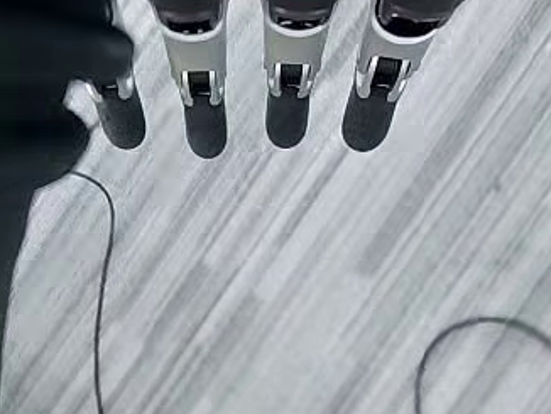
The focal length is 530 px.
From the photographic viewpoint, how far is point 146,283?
0.762 m

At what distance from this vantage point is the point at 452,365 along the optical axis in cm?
59.3

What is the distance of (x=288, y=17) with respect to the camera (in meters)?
0.137

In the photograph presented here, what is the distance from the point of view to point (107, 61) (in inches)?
2.67

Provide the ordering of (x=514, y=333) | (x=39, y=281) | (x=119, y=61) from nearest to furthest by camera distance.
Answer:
1. (x=119, y=61)
2. (x=514, y=333)
3. (x=39, y=281)

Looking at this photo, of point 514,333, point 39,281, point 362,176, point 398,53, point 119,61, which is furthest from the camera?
point 39,281

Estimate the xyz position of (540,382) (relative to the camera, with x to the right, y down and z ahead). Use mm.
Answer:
(256, 175, 564)

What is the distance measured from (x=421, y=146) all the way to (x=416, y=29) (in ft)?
1.888

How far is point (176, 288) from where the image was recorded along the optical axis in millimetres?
741

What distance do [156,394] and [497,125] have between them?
1.748 ft

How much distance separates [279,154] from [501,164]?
10.49 inches

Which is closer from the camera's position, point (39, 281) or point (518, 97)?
point (518, 97)

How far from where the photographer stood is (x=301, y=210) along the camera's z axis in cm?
72.0

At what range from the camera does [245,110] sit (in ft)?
2.664

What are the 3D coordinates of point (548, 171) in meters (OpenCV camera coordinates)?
(0.284, -0.034, 0.635)

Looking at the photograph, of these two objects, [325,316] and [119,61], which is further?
[325,316]

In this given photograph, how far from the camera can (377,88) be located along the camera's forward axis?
0.531ft

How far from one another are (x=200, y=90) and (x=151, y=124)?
2.451 ft

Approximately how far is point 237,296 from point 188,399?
15.1cm

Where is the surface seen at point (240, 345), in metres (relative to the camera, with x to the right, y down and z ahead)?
(-0.044, 0.180, 0.678)

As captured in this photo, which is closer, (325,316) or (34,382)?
(325,316)

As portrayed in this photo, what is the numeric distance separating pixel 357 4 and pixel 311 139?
20.7 centimetres

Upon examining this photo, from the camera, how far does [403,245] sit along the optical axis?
2.154 ft
